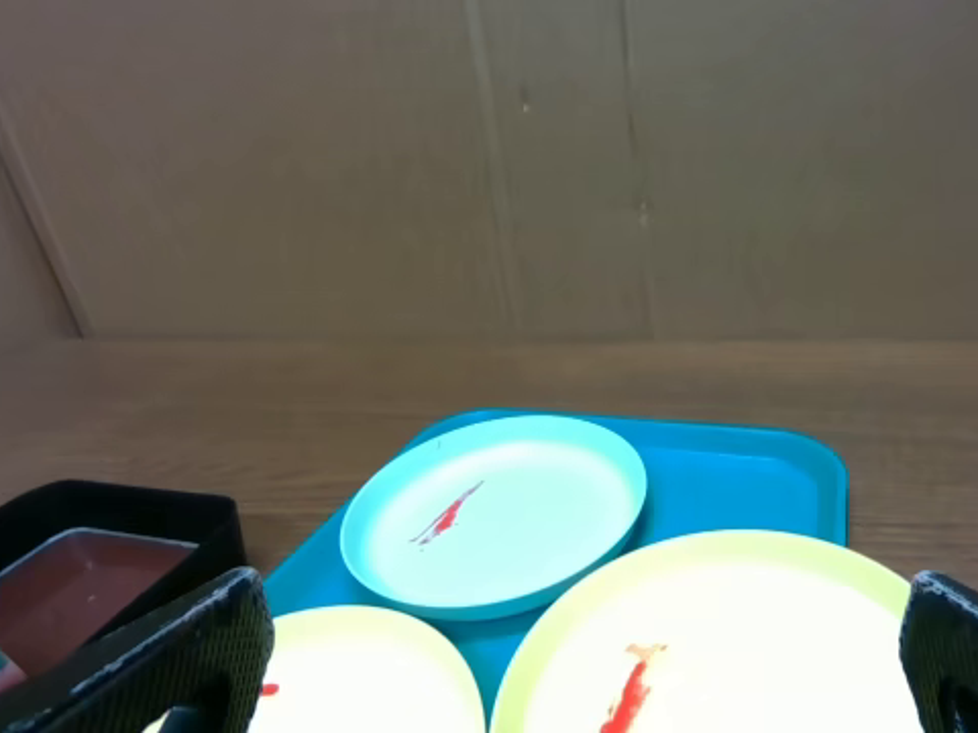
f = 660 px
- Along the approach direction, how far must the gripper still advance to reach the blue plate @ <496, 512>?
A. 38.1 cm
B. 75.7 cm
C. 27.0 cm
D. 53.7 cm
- C
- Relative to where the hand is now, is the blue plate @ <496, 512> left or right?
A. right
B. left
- B
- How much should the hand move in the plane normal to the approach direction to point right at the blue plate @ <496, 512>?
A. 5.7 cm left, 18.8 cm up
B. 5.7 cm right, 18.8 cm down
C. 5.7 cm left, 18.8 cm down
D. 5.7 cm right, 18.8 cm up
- C
